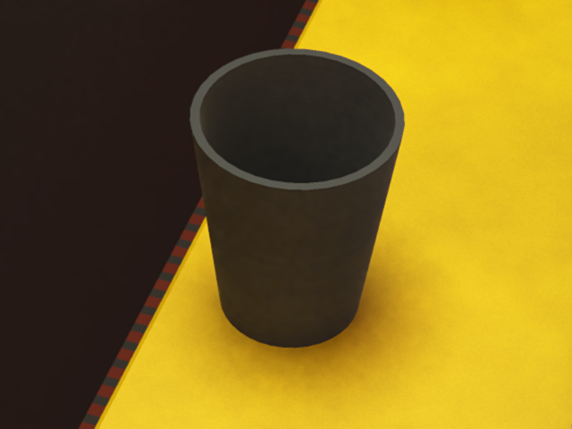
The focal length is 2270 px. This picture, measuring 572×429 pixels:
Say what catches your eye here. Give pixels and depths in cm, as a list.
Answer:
- cup (286, 230): 72.0 cm

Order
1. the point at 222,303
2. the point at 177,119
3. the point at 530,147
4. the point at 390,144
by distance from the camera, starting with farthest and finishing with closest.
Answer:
the point at 177,119
the point at 530,147
the point at 222,303
the point at 390,144

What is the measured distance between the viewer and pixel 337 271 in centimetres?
74.2

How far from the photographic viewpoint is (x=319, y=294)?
0.748m

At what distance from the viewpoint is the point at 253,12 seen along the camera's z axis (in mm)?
2103

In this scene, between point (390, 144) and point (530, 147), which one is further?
point (530, 147)

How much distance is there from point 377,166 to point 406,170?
12.3 centimetres

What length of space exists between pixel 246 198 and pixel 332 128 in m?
0.064

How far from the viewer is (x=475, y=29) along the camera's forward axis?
2.941ft

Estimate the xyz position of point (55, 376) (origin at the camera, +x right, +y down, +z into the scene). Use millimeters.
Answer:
(-180, 127, 1778)

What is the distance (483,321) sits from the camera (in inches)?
30.73

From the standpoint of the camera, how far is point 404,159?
2.755 feet

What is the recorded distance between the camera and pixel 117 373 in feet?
6.304

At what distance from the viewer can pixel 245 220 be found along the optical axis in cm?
72.3

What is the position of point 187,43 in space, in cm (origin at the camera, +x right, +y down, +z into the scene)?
(-8.3, -14.4, 191.1)

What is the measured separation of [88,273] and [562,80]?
0.963 meters

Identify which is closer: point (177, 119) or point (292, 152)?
point (292, 152)

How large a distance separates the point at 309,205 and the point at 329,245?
0.023 m
